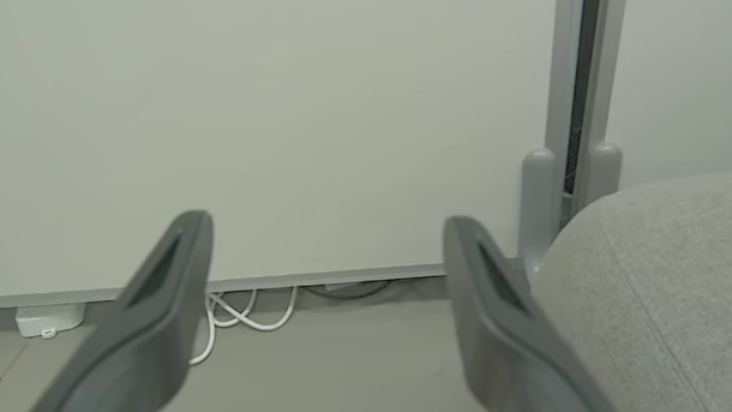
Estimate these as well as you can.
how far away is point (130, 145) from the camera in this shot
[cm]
approximately 71.8 centimetres
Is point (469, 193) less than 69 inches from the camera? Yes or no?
yes
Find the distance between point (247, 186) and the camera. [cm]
approximately 75.5 centimetres
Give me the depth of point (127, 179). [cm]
approximately 74.3 centimetres
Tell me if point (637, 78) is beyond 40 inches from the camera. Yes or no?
no
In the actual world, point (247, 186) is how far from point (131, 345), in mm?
approximately 690 millimetres
